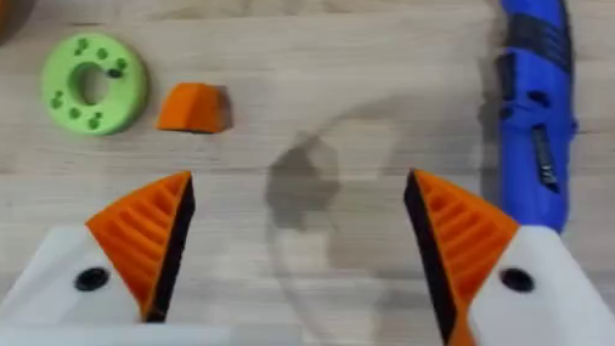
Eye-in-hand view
I want to know how far point (322, 215) is from the camera. In centimeters, please.
Answer: 38.4 centimetres
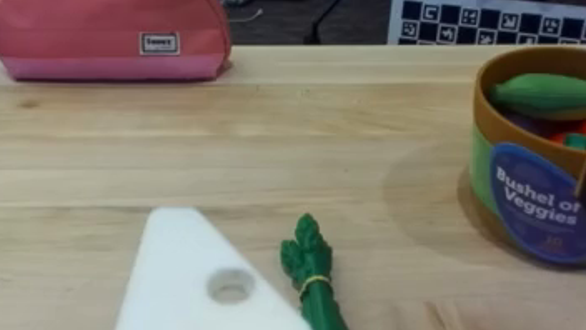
I want to know how far point (228, 99) is from the camera. In centimeters, please.
Answer: 57.6 centimetres
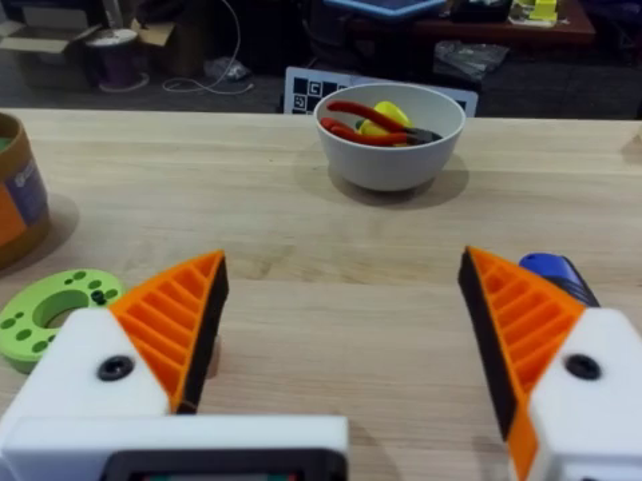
I want to know how far point (245, 51) is from the camera. In centimeters, please.
Answer: 333.6 centimetres
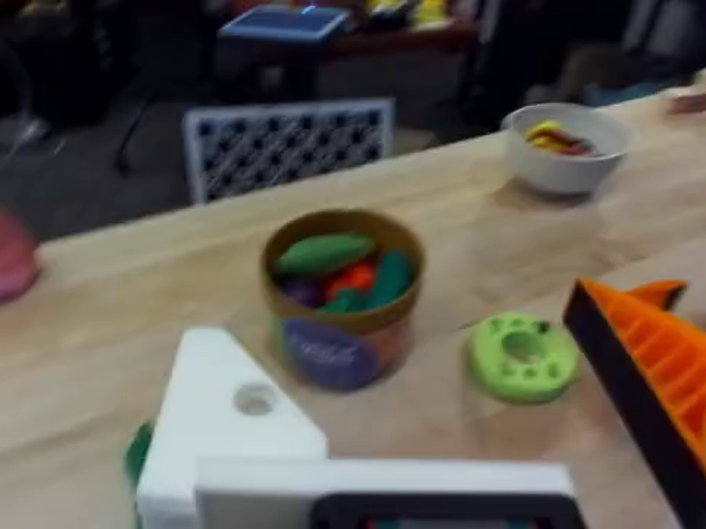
I want to know how far point (108, 52) is from the camera. In centimeters, please.
Answer: 326.0 centimetres
